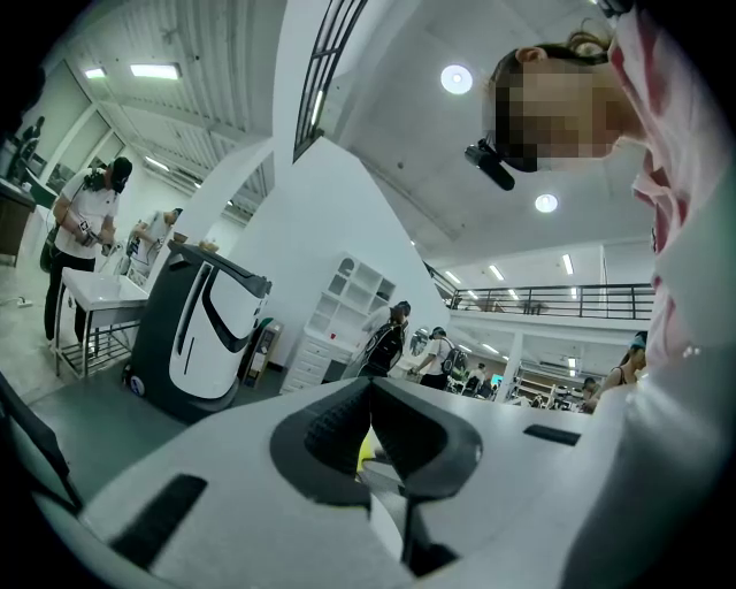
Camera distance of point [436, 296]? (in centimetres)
327 cm from the camera.
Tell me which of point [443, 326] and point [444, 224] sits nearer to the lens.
It looks like point [443, 326] is nearer.
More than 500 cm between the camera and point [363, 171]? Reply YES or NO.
NO.
